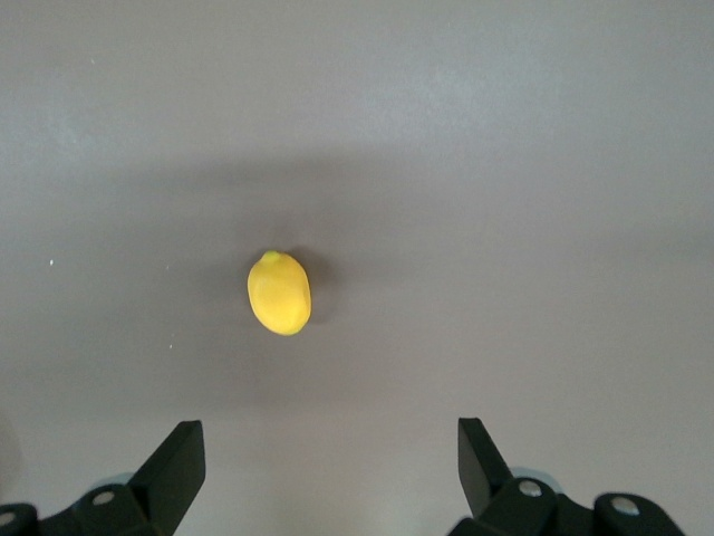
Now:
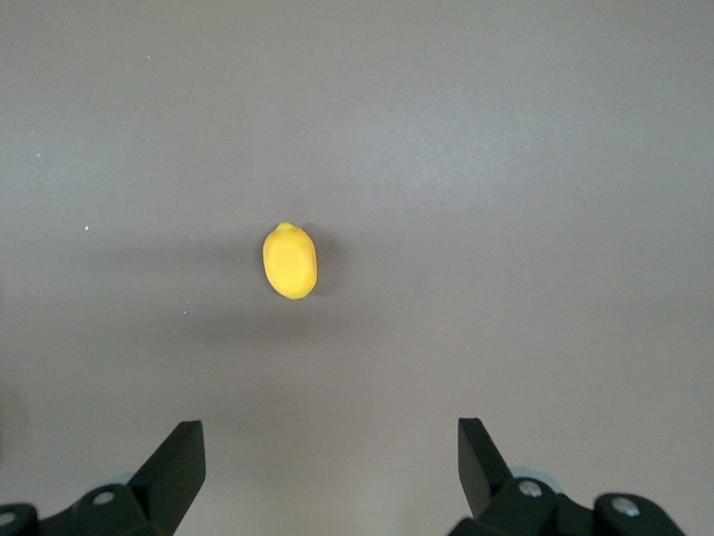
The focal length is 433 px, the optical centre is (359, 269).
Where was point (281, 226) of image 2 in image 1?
[266, 256]
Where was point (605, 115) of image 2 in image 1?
[645, 105]
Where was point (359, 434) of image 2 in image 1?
[367, 459]
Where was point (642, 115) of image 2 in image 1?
[690, 102]
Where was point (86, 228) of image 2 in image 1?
[51, 262]
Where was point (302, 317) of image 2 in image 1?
[299, 346]
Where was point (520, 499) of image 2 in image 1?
on the gripper
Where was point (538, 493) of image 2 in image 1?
on the gripper
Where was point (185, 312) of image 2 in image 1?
[171, 345]
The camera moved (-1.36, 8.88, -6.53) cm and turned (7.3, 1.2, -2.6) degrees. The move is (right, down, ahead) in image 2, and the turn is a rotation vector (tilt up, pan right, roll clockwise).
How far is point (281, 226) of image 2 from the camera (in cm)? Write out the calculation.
Match in image 1: (266, 256)
Lens distortion: small
Without the rotation = (266, 256) rotated by (-7.3, -1.2, 2.6) degrees = (256, 307)
Shift in y = 307 - 226 = 81 px
Pixels from centre = 307 - 269 = 38 px
Depth = (focal length * move down - pixels from centre * move ahead) / shift = (433 * 8.88 - 38 * (-6.53)) / 81 = (3845.04 - (-248.14)) / 81 = 4093.18 / 81 = 50.5 cm
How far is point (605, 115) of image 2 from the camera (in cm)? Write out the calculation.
Match in image 1: (645, 105)
Lens distortion: small
Without the rotation = (645, 105) rotated by (-7.3, -1.2, 2.6) degrees = (628, 179)
Shift in y = 179 - 115 = 64 px
Pixels from centre = 179 - 269 = -90 px
Depth = (focal length * move down - pixels from centre * move ahead) / shift = (433 * 8.88 - (-90) * (-6.53)) / 64 = (3845.04 - 587.7) / 64 = 3257.34 / 64 = 50.9 cm
